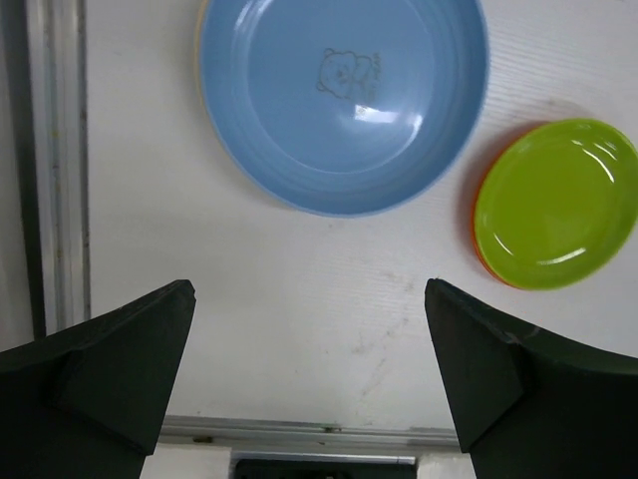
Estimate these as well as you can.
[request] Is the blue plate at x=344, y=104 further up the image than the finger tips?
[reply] Yes.
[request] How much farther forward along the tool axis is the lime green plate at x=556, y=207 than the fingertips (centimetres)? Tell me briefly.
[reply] Close to 15.9 centimetres.
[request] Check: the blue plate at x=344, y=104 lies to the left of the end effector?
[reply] No.
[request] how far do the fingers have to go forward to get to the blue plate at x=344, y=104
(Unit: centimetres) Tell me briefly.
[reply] About 18.1 centimetres.
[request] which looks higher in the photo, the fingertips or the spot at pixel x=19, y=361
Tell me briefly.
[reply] In the photo, the fingertips appear higher than the spot at pixel x=19, y=361.
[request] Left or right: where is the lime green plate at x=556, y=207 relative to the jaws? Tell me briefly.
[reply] Right, as far as I can tell.
